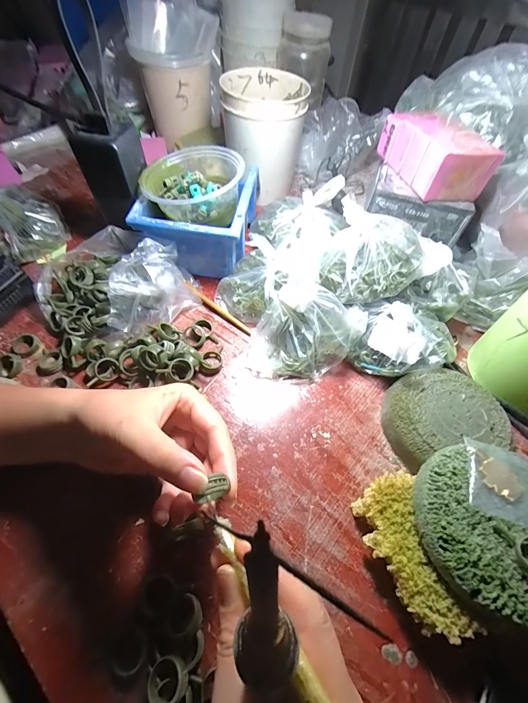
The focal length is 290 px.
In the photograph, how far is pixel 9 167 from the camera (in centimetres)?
43.4

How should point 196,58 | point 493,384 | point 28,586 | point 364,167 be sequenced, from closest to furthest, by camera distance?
point 28,586 → point 493,384 → point 196,58 → point 364,167

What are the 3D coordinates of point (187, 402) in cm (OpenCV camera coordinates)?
(-5.6, 3.7, 21.8)

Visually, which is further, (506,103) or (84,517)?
(506,103)

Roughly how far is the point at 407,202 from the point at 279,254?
0.16 meters

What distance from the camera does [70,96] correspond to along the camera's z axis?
0.45 meters

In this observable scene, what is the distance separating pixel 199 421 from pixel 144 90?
2.042 ft

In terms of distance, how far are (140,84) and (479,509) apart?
746 millimetres

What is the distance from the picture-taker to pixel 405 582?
19.9 centimetres

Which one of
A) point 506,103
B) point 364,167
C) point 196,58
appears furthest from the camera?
point 364,167

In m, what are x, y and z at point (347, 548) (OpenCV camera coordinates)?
(0.066, 0.156, 0.233)

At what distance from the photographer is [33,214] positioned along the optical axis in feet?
1.18

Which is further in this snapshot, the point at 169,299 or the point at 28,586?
the point at 169,299

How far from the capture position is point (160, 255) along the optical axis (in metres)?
0.32

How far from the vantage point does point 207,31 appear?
43.0cm

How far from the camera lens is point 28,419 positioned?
20.6 cm

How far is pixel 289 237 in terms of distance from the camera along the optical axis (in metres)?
0.36

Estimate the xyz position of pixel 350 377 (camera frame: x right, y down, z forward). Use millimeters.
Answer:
(92, 28, 315)

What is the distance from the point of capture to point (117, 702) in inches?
7.22

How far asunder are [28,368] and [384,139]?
496 millimetres

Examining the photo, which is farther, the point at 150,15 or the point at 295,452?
the point at 150,15

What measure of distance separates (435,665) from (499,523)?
109 millimetres

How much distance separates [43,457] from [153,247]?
0.701ft
